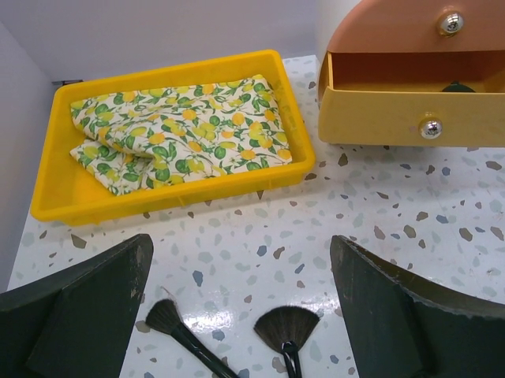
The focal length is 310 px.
[request] Which side of the fan brush located at (x=285, y=328), right or left from the camera's view, is nearer to the plain brush located at (x=163, y=319) for a hand to reach in?
[reply] left
[request] If a divider is placed between the plain brush located at (x=163, y=319) and the fan brush located at (x=285, y=328), on which side of it in the image does the fan brush located at (x=285, y=328) end up, left or right?
[reply] right
